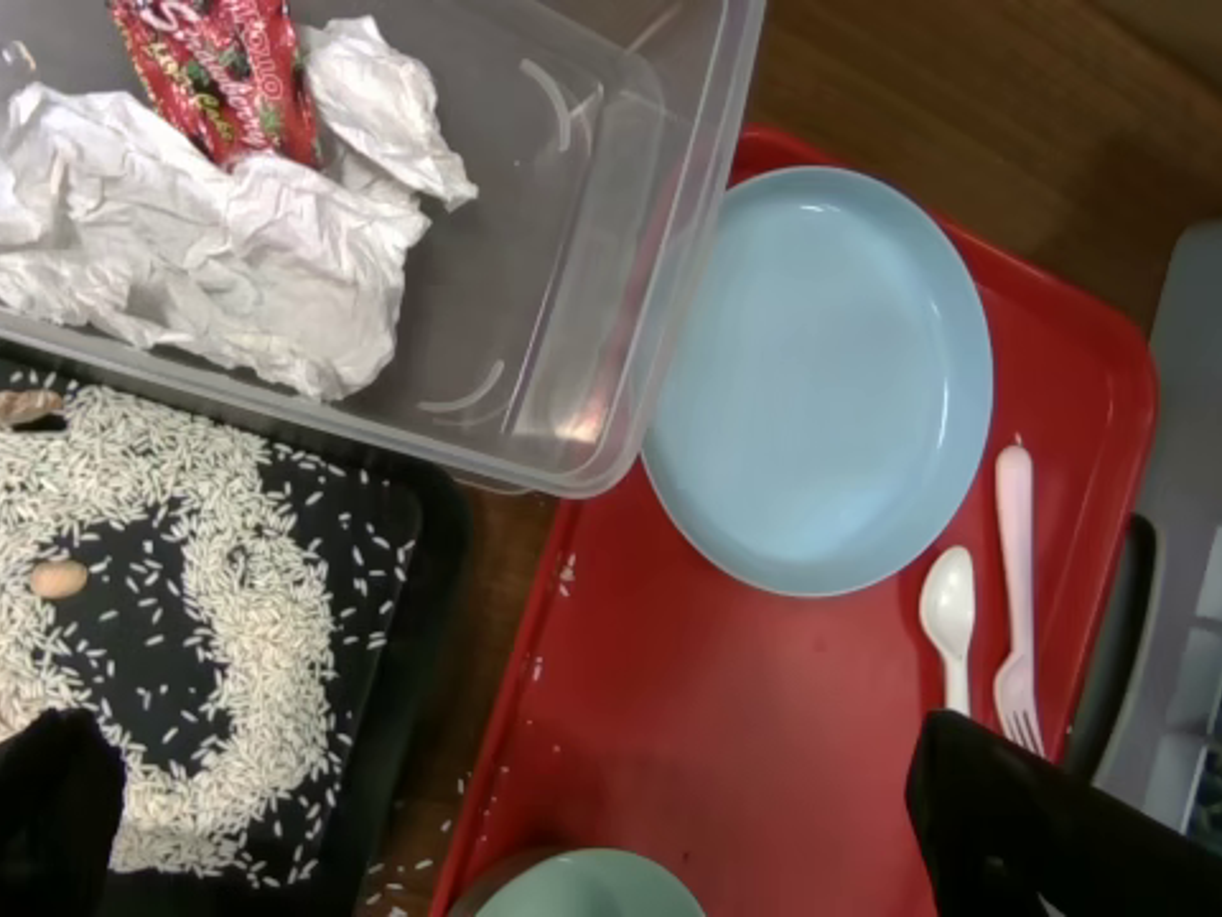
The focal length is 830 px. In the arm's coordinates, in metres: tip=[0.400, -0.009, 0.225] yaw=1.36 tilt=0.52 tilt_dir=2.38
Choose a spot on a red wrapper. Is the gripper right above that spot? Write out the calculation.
Red wrapper: pixel (217, 62)
Going straight down, the gripper lands at: (340, 538)
Gap right in the picture ~ -0.044 m
Gap up in the picture ~ 0.161 m
Picture right, in the arm's axes = (cos(yaw), sin(yaw)) = (cos(1.36), sin(1.36)) = (0.209, 0.978)
Picture up, in the arm's axes = (-sin(yaw), cos(yaw)) = (-0.978, 0.209)
Move = gap right * picture right + gap up * picture up = -0.044 * (0.209, 0.978) + 0.161 * (-0.978, 0.209) = (-0.167, -0.009) m
Target = tip + move = (0.400, -0.009) + (-0.167, -0.009) = (0.233, -0.018) m
Length of the move = sqrt((-0.167)**2 + (-0.009)**2) = 0.167 m
Lined up (within 0.02 m)? 0.167 >= 0.02, so no
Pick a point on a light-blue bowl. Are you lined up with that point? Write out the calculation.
Light-blue bowl: pixel (823, 411)
Going straight down, the gripper lands at: (340, 538)
Gap right in the picture ~ 0.216 m
Gap up in the picture ~ 0.053 m
Picture right, in the arm's axes = (cos(yaw), sin(yaw)) = (cos(1.36), sin(1.36)) = (0.209, 0.978)
Picture up, in the arm's axes = (-sin(yaw), cos(yaw)) = (-0.978, 0.209)
Move = gap right * picture right + gap up * picture up = 0.216 * (0.209, 0.978) + 0.053 * (-0.978, 0.209) = (-0.007, 0.222) m
Target = tip + move = (0.400, -0.009) + (-0.007, 0.222) = (0.393, 0.213) m
Length of the move = sqrt((-0.007)**2 + 0.222**2) = 0.222 m
Lined up (within 0.02 m)? 0.222 >= 0.02, so no
